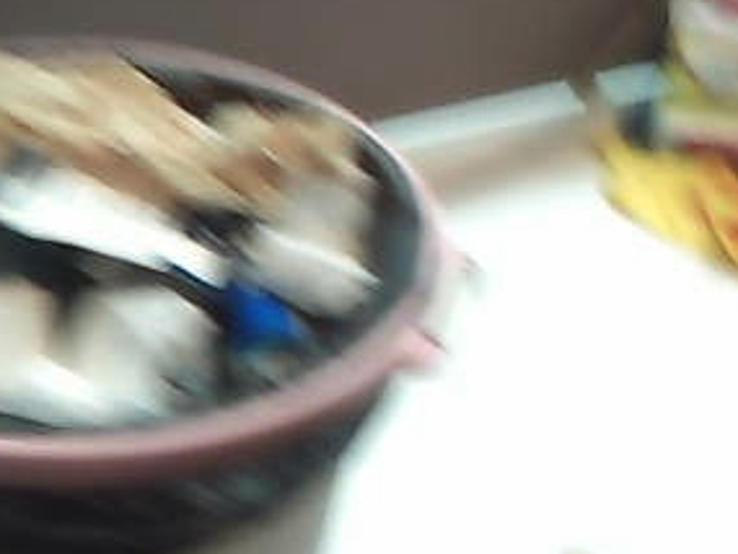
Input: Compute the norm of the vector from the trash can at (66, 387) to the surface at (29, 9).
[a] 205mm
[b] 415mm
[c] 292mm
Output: b
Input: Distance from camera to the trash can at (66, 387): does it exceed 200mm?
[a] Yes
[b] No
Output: a
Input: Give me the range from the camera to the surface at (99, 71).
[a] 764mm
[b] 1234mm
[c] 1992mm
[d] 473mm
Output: d
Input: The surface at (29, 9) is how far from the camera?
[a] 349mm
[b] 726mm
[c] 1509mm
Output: b
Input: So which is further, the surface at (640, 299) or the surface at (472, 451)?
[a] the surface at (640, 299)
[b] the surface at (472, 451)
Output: a
